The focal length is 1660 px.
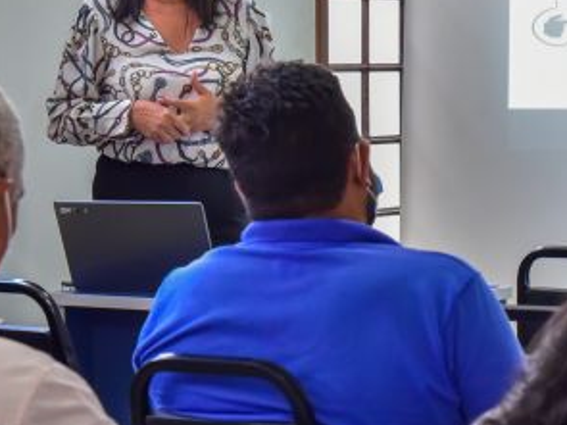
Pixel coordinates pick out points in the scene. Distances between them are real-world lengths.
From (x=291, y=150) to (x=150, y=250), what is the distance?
1.20 metres

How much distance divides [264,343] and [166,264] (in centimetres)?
130

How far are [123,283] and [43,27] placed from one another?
174 cm

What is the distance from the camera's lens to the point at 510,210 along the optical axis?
233 inches

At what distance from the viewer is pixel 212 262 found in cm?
238

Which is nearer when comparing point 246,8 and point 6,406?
point 6,406

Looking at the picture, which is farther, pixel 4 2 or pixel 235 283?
pixel 4 2

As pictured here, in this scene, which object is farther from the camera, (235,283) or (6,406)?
(235,283)

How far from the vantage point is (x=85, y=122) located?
14.1 feet

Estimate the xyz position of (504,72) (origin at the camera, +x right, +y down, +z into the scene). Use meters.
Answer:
(0.79, -0.50, 5.89)

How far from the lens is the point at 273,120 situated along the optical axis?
2.41 meters

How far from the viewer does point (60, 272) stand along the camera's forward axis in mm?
5256

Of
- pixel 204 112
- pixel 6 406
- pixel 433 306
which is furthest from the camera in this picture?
pixel 204 112

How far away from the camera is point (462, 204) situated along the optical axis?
6.01 meters

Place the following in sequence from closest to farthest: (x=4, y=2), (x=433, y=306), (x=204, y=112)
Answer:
1. (x=433, y=306)
2. (x=204, y=112)
3. (x=4, y=2)

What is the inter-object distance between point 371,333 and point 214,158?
2.15 meters

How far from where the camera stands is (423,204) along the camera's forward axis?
20.1 ft

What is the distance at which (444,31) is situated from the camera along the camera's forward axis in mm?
6019

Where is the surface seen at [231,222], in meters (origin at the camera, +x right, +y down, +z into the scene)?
(-0.13, 0.02, 4.33)

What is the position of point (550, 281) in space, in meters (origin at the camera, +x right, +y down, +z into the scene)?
(0.95, 0.25, 5.90)

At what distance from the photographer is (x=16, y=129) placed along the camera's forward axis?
1.85 m

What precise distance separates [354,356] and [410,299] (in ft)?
0.34

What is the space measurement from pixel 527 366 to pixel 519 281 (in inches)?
84.9
